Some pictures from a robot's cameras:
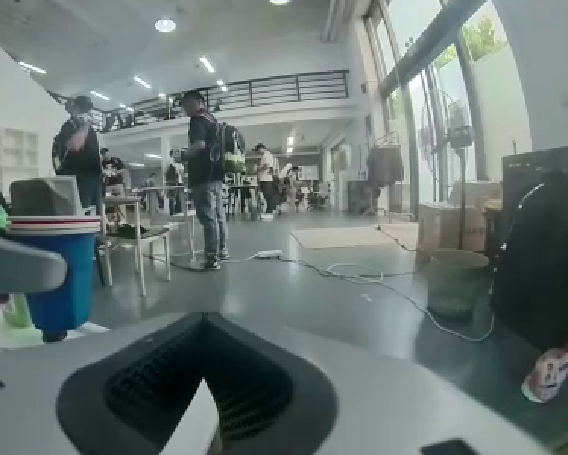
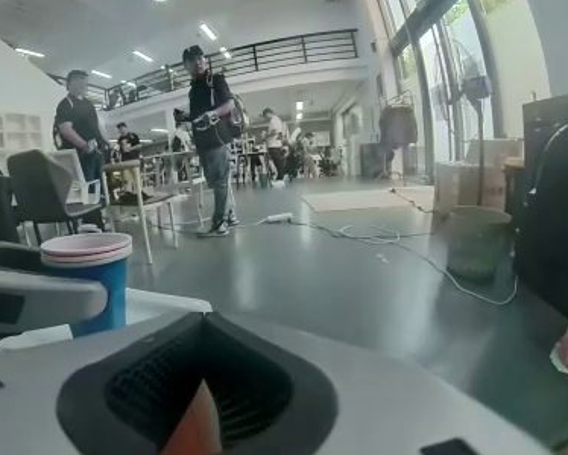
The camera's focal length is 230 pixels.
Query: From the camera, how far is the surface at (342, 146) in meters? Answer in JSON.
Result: {"answer_m": 6.14}
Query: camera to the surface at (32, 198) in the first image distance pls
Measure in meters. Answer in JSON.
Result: {"answer_m": 0.73}
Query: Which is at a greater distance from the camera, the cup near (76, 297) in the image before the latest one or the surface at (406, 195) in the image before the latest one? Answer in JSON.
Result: {"answer": "surface at (406, 195) in the image before the latest one"}
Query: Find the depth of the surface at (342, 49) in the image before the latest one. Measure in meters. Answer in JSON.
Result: {"answer_m": 5.25}
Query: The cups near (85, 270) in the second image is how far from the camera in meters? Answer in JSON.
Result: {"answer_m": 0.11}
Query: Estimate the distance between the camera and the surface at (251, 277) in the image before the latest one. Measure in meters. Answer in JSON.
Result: {"answer_m": 1.81}
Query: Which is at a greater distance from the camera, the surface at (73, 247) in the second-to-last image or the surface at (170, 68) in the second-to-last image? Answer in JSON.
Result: {"answer": "surface at (170, 68) in the second-to-last image"}
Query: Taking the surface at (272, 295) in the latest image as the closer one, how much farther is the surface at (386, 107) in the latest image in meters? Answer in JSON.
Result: {"answer_m": 2.69}
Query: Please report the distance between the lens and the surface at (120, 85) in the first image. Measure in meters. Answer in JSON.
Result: {"answer_m": 5.14}
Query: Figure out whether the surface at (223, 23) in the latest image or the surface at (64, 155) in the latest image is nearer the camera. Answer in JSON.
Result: {"answer": "surface at (64, 155) in the latest image"}
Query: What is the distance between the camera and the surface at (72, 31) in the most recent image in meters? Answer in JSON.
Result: {"answer_m": 3.10}
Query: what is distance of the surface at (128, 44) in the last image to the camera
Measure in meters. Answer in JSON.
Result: {"answer_m": 4.35}
